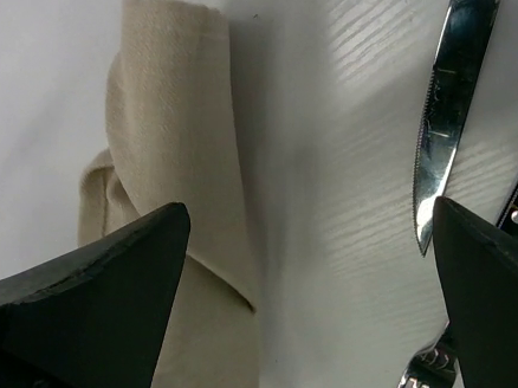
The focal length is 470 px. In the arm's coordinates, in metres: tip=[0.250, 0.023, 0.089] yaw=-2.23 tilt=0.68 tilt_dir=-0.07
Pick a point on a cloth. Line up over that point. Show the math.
Cloth: pixel (169, 114)
Spot straight below the gripper: (376, 148)
Offset right in the picture: about -0.066 m
Offset up in the picture: about 0.023 m
Picture right, in the arm's axes = (cos(yaw), sin(yaw)) = (cos(-2.23), sin(-2.23)) = (-0.612, -0.790)
Picture up, in the arm's axes = (-sin(yaw), cos(yaw)) = (0.790, -0.612)
Move = offset right * picture right + offset up * picture up = -0.066 * (-0.612, -0.790) + 0.023 * (0.790, -0.612) = (0.059, 0.038) m
Target = tip + move = (0.250, 0.023) + (0.059, 0.038) = (0.309, 0.061) m
Distance to move = sqrt(0.059^2 + 0.038^2) = 0.070 m
Lined up to begin with (within 0.02 m)? 0.070 >= 0.02, so no
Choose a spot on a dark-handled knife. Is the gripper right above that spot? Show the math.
Dark-handled knife: pixel (468, 23)
Spot straight below the gripper: (376, 148)
Offset right in the picture: about 0.036 m
Offset up in the picture: about 0.055 m
Picture right, in the arm's axes = (cos(yaw), sin(yaw)) = (cos(-2.23), sin(-2.23)) = (-0.612, -0.790)
Picture up, in the arm's axes = (-sin(yaw), cos(yaw)) = (0.790, -0.612)
Move = offset right * picture right + offset up * picture up = 0.036 * (-0.612, -0.790) + 0.055 * (0.790, -0.612) = (0.021, -0.062) m
Target = tip + move = (0.250, 0.023) + (0.021, -0.062) = (0.271, -0.039) m
Distance to move = sqrt(0.021^2 + (-0.062)^2) = 0.065 m
Lined up (within 0.02 m)? 0.065 >= 0.02, so no
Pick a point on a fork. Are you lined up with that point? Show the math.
Fork: pixel (426, 382)
Spot straight below the gripper: (376, 148)
Offset right in the picture: about 0.028 m
Offset up in the picture: about -0.125 m
Picture right, in the arm's axes = (cos(yaw), sin(yaw)) = (cos(-2.23), sin(-2.23)) = (-0.612, -0.790)
Picture up, in the arm's axes = (-sin(yaw), cos(yaw)) = (0.790, -0.612)
Move = offset right * picture right + offset up * picture up = 0.028 * (-0.612, -0.790) + (-0.125) * (0.790, -0.612) = (-0.116, 0.054) m
Target = tip + move = (0.250, 0.023) + (-0.116, 0.054) = (0.134, 0.077) m
Distance to move = sqrt((-0.116)^2 + 0.054^2) = 0.128 m
Lined up (within 0.02 m)? 0.128 >= 0.02, so no
